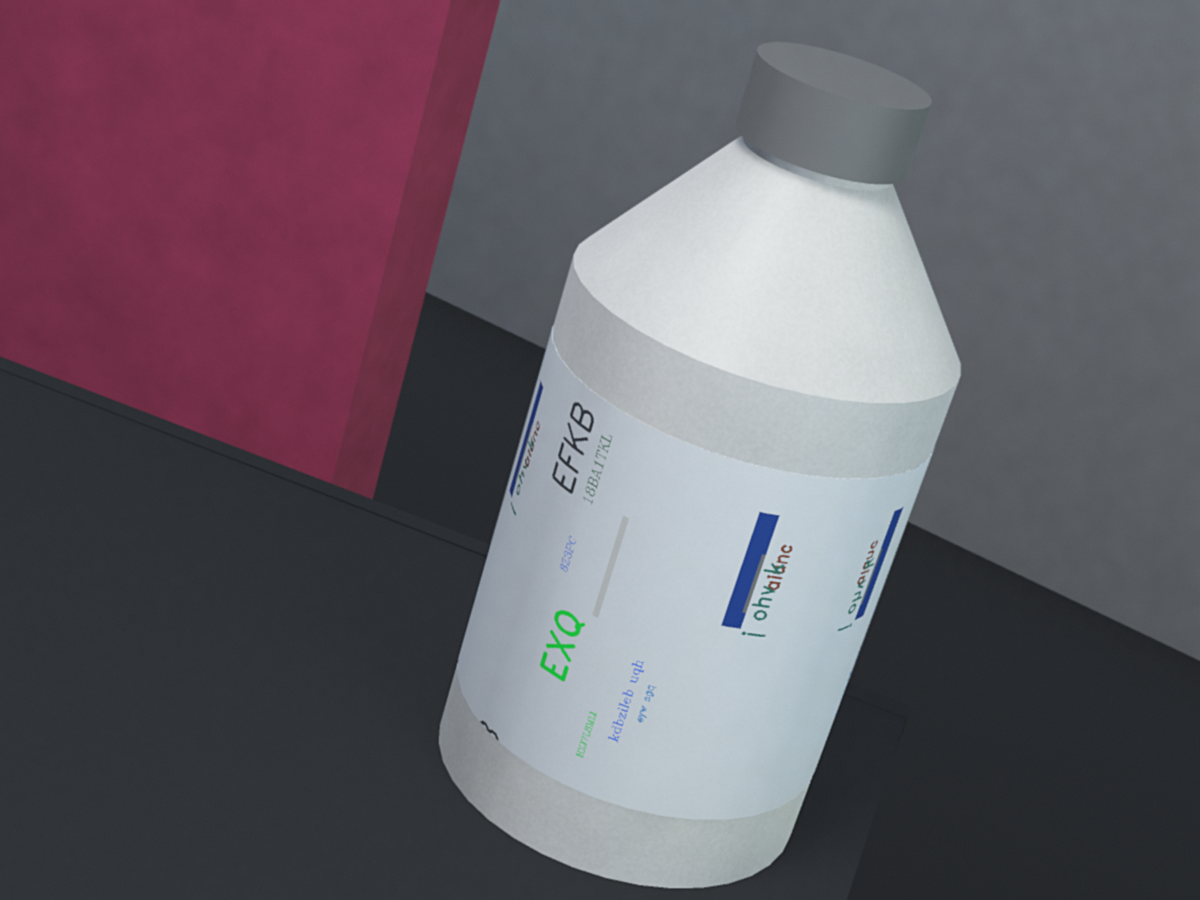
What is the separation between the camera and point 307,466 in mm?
1753

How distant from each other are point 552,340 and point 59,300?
1456mm

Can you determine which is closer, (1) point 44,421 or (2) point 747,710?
(2) point 747,710

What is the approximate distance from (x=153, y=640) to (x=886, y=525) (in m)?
0.142

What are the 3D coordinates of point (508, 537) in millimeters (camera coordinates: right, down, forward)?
(-16, 15, 389)

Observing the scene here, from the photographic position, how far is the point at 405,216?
167.9 centimetres

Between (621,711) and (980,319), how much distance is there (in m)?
3.318

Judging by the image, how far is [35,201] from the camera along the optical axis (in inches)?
68.77

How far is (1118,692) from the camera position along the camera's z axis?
11.195 ft

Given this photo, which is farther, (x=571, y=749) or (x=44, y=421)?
(x=44, y=421)

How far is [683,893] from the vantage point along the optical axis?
39.2cm

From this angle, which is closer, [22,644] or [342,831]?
[342,831]

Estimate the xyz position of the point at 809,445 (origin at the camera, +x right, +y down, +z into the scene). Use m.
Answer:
(0.034, -0.001, 0.356)

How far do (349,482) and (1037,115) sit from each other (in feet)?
6.548

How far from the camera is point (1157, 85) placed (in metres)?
3.398

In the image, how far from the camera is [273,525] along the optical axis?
472 millimetres

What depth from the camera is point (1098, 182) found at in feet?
11.412
